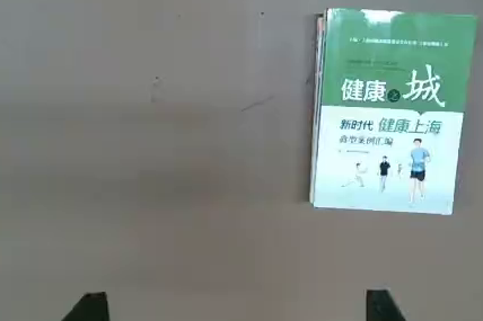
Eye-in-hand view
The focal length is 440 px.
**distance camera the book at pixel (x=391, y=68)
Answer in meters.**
0.512 m

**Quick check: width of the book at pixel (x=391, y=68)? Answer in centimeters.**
17.8 cm

